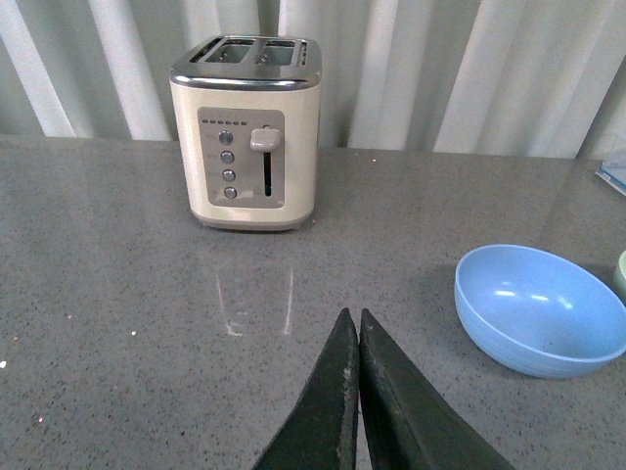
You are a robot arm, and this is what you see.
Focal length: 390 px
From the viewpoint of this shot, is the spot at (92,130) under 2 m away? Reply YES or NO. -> YES
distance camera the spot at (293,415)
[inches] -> around 2.5 in
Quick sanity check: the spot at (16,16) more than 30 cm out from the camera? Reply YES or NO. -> YES
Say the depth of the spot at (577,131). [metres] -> around 0.673 m
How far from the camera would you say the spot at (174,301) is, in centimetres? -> around 37.1 cm
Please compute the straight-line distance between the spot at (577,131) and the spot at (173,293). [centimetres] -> around 70.7 cm
